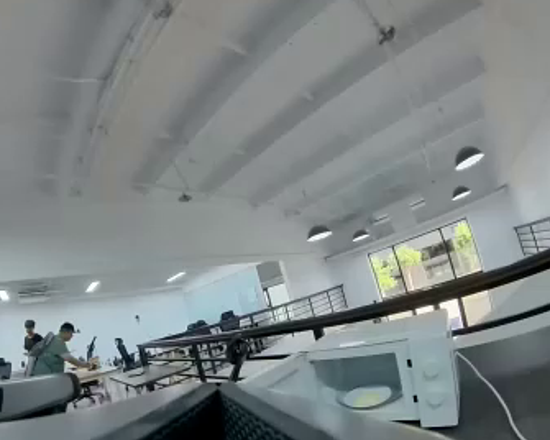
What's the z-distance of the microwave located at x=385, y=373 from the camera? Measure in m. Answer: Around 0.75 m.
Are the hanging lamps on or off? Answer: The hanging lamps are on.
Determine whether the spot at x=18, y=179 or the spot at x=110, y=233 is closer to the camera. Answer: The spot at x=18, y=179.
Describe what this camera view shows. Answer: The view is a tilted look across a bright indoor space with a high white ceiling and black railings. A white microwave is in the foreground, with desks and two people in the background on the left. A large window on the right looks out onto greenery.
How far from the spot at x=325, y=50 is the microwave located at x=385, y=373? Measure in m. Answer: Around 3.57 m.
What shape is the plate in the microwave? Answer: Round and flat.
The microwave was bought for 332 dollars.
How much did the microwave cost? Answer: The microwave cost 332 dollars.
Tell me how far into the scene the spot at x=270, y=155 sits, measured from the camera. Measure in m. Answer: Around 4.88 m.
